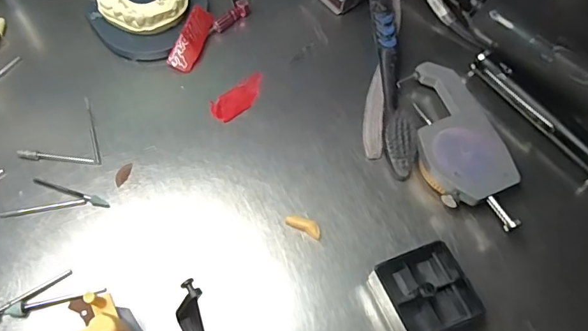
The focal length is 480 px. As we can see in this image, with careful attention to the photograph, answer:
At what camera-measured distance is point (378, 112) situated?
0.266m

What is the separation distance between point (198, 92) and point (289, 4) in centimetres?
8.6

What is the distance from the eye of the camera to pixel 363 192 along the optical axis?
0.247 m

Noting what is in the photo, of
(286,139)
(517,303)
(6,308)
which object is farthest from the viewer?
(286,139)

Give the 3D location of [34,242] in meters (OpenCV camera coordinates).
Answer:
(-0.128, 0.038, 0.222)

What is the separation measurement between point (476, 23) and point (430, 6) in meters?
0.032

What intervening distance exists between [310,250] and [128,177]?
9.9cm

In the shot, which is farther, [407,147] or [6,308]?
[407,147]

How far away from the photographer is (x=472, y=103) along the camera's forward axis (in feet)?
0.853

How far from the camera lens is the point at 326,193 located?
0.804 feet

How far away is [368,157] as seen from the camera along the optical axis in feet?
0.838

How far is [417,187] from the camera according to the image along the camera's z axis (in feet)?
0.826

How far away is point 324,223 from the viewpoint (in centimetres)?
23.7

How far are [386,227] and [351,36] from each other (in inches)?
4.71

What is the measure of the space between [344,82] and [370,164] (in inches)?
2.13

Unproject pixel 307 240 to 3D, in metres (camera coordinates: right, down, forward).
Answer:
(0.005, 0.035, 0.231)

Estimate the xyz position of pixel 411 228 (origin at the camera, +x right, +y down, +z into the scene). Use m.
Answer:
(0.054, 0.030, 0.241)

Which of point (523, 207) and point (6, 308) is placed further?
point (523, 207)

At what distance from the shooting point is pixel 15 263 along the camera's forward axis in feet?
0.708

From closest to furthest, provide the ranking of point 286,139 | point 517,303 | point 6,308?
point 6,308 < point 517,303 < point 286,139

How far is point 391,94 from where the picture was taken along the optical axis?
0.268 meters

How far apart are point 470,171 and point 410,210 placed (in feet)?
0.106

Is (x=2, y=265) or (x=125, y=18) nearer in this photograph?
(x=2, y=265)
